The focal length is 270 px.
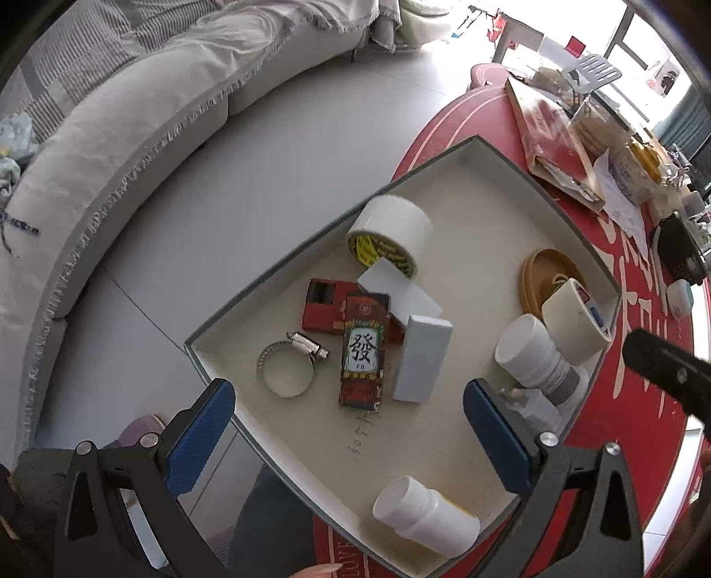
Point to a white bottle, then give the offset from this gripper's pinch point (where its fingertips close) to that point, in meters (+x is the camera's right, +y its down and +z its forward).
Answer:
[422, 515], offset (0.038, 0.076, -0.024)

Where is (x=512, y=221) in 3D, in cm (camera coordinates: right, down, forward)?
(14.7, -7.4, 20.7)

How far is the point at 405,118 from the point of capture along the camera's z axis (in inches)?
35.61

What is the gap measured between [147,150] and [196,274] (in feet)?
1.189

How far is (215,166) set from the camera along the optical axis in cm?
77.1

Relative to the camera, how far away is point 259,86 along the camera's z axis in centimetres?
64.4

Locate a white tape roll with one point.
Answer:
[390,235]

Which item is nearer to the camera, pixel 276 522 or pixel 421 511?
pixel 421 511

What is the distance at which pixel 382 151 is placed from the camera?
32.58 inches

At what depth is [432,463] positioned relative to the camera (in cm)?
14.6

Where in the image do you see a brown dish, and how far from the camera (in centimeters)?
[539, 276], 17.7 centimeters

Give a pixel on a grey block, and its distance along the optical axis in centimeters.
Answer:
(422, 357), 14.2 centimeters

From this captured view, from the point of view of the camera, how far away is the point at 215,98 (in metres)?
0.508

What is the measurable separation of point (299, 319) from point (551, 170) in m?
0.304

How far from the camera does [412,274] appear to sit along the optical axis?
15.7 centimetres

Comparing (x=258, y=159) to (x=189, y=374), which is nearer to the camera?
(x=189, y=374)

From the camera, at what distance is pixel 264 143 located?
0.812 m

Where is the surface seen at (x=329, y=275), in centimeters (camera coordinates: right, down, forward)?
(-1.3, -1.9, 18.3)

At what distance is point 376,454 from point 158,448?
0.126m

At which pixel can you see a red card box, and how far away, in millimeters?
(361, 355), 145 millimeters

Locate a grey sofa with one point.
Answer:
[133,147]

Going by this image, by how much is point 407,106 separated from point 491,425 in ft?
4.113

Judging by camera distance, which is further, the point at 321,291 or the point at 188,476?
the point at 321,291
